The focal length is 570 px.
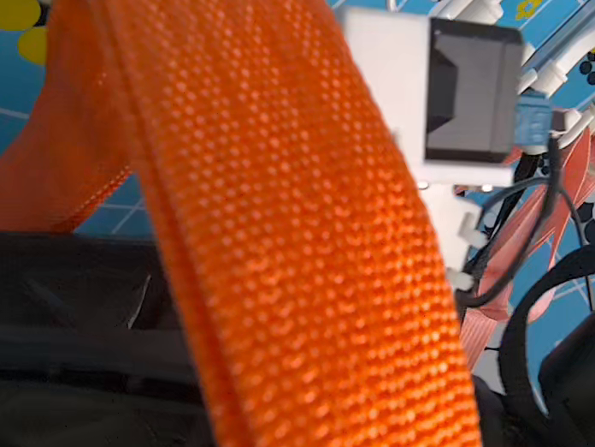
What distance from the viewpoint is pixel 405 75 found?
12.7 centimetres

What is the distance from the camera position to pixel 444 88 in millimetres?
127

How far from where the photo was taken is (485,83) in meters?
0.127

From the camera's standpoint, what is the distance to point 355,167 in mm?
71

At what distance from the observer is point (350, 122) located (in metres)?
0.074

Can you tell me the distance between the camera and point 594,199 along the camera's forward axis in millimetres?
737

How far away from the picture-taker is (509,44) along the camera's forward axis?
4.96 inches
